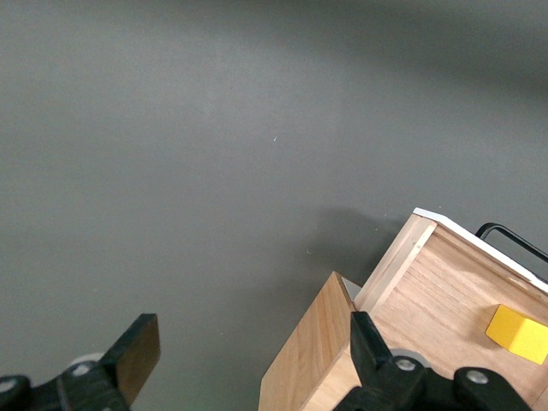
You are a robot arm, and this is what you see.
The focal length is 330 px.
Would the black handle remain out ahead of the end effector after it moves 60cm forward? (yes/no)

No.

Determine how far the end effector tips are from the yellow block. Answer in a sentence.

The yellow block is 42.5cm away.

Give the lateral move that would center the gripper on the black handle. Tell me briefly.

27.9cm right, roughly.

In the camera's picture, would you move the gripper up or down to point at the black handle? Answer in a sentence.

The answer is up.

